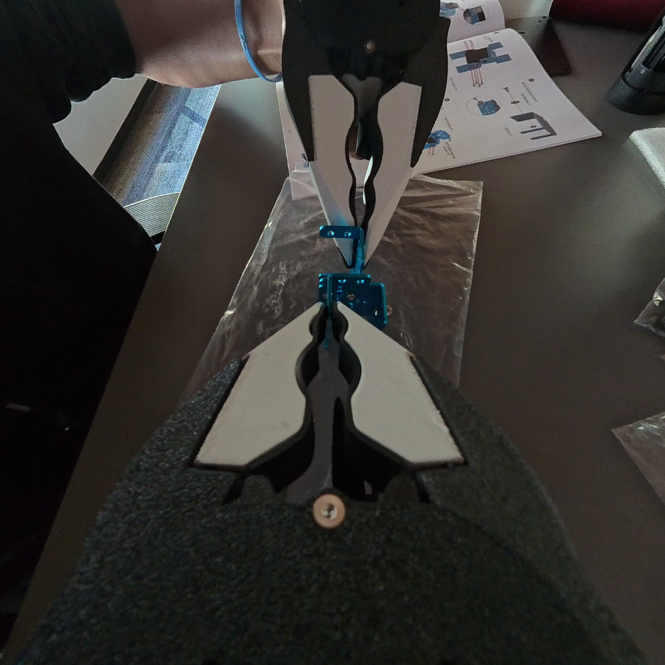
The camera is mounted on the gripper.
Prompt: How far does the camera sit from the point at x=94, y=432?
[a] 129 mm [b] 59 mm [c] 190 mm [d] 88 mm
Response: [c]

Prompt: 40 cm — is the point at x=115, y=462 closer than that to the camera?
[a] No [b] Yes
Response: [b]

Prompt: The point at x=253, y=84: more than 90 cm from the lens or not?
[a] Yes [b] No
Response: [b]

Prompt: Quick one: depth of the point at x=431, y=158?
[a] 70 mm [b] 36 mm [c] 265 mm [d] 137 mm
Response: [c]

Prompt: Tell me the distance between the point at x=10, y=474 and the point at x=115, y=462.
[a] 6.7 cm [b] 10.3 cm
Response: [b]

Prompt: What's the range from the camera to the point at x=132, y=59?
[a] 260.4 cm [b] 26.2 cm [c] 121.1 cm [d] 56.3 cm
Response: [b]

